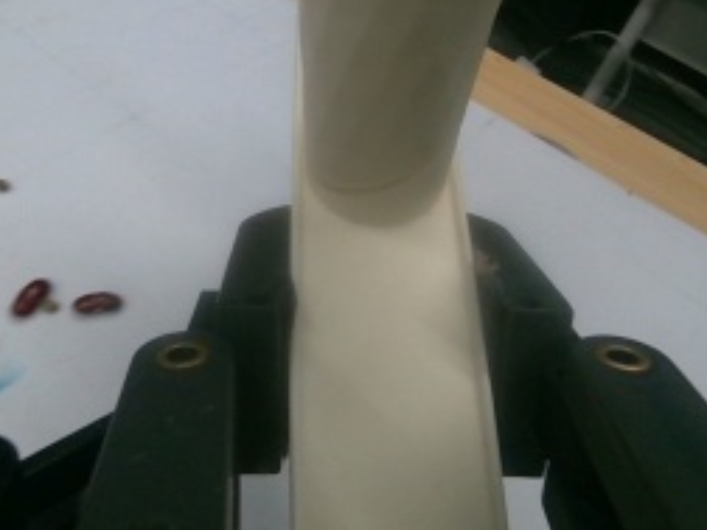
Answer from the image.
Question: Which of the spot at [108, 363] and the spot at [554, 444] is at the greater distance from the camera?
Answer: the spot at [108, 363]

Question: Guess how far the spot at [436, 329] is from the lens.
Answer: ~3.4 inches

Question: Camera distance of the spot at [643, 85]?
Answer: ~67.7 inches

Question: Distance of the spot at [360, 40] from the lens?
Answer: ~3.0 inches

